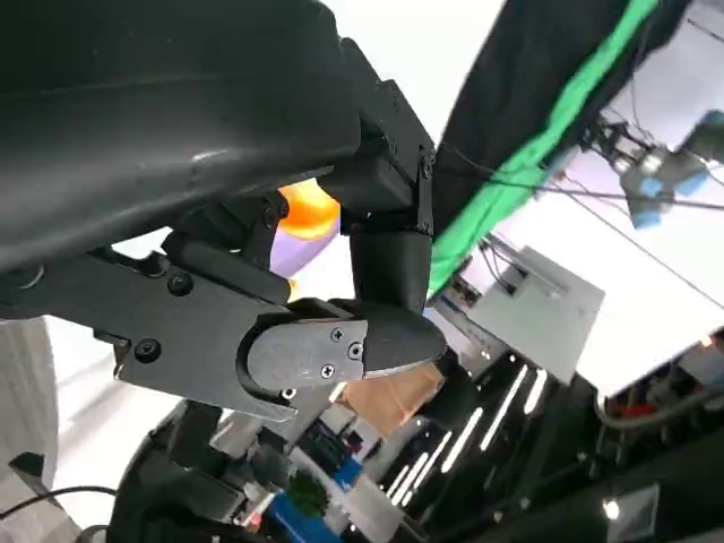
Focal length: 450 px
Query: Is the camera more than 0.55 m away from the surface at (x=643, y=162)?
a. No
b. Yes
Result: b.
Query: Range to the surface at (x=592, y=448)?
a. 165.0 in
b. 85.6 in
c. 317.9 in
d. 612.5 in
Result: a.
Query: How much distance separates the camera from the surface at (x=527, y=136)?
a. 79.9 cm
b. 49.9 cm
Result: a.
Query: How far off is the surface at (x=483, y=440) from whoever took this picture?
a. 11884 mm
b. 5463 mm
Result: b.
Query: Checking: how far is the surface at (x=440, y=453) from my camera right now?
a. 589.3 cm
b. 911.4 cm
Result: a.
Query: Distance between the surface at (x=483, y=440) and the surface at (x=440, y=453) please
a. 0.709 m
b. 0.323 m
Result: a.
